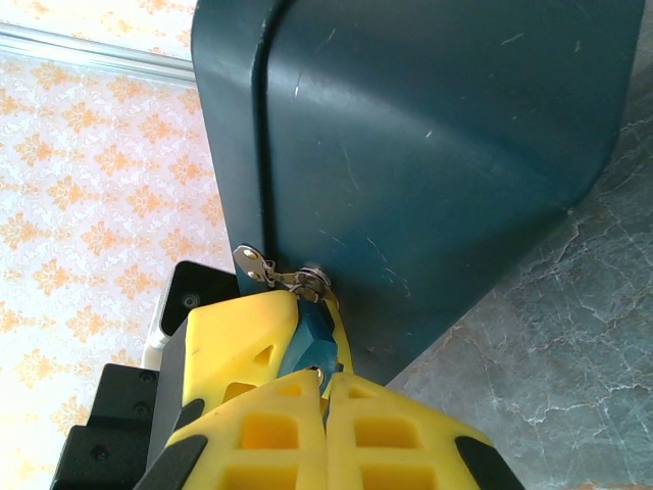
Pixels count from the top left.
**Relative to point (x=594, y=342), how far back does point (x=200, y=271) sit?
(A) 0.045 m
(B) 0.006 m
(C) 0.023 m
(D) 0.011 m**
A

**which of the key seen at (x=304, y=352) and point (x=497, y=115) does the camera see from farther away
(A) point (x=497, y=115)
(B) the key seen at (x=304, y=352)**
B

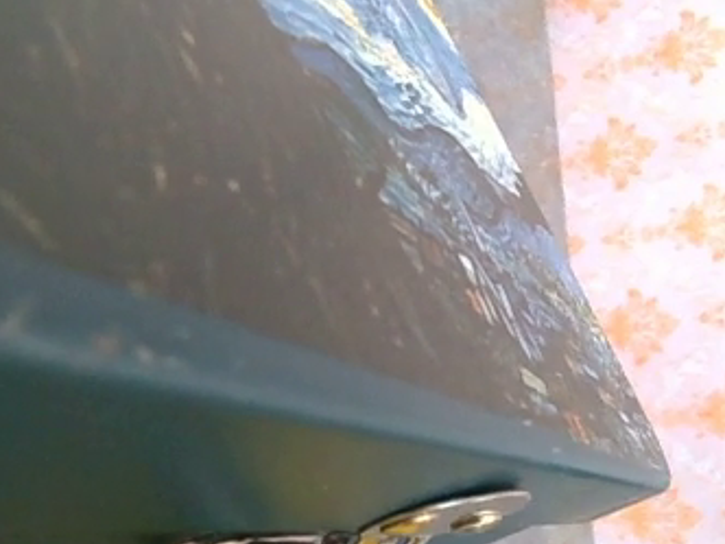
**Relative to point (x=18, y=475), how far back does point (x=616, y=173) sit?
(A) 0.212 m
(B) 0.376 m
(C) 0.667 m
(D) 0.120 m**
C

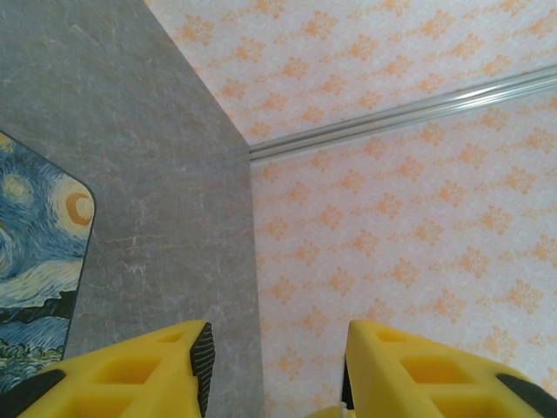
**Relative to point (x=155, y=186), how far back does the metal rail seen at (x=391, y=117) sit?
(A) 0.613 m
(B) 1.070 m
(C) 0.351 m**
C

